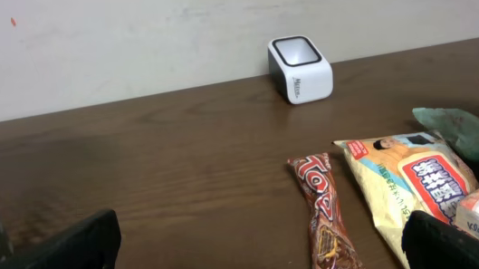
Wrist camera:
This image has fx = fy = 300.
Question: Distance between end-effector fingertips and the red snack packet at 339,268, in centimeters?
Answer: 17.5 centimeters

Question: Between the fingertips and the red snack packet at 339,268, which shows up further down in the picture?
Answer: the red snack packet at 339,268

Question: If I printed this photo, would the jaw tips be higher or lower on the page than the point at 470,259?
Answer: higher

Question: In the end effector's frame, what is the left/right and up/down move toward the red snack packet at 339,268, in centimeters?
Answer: right: 6.4 centimeters, down: 13.6 centimeters

